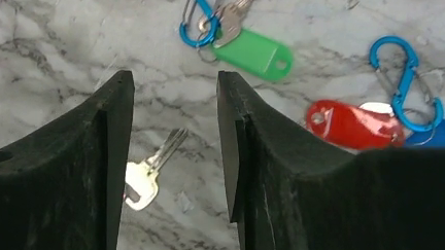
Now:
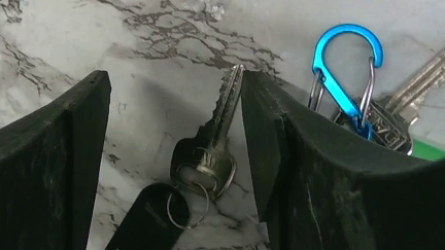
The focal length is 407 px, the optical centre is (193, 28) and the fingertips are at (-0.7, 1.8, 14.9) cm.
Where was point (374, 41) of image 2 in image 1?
out of view
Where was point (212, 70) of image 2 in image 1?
out of view
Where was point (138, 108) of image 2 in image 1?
[83, 19]
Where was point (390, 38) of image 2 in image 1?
out of view
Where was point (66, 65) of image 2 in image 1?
out of view
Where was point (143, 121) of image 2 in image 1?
[85, 27]
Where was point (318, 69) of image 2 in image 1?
out of view
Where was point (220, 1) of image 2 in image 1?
out of view
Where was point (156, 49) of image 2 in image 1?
out of view
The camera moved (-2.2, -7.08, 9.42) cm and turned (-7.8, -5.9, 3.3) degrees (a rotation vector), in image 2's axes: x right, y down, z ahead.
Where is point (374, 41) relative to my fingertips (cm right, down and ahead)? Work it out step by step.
In image 1: out of view, so can't triangulate
Depth by eye ≈ 13.9 cm
Right of the camera = (x - centre x) × depth / focal length = (374 - 193) × 13.9 / 407 = 6.2 cm
Down from the camera = (y - centre y) × depth / focal length = (41 - 28) × 13.9 / 407 = 0.4 cm
Offset = (right, down, depth) - fingertips = (6.2, 0.4, 13.9) - (-0.7, 1.8, 14.9) = (6.9, -1.4, -1.0) cm
Between the fingers? no
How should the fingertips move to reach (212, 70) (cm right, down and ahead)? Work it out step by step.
In image 1: out of view, so can't triangulate
Depth by eye ≈ 15.9 cm
Right of the camera = (x - centre x) × depth / focal length = (212 - 193) × 15.9 / 407 = 0.7 cm
Down from the camera = (y - centre y) × depth / focal length = (70 - 28) × 15.9 / 407 = 1.6 cm
Offset = (right, down, depth) - fingertips = (0.7, 1.6, 15.9) - (-0.7, 1.8, 14.9) = (1.4, -0.2, 1.0) cm
Between the fingers? maybe
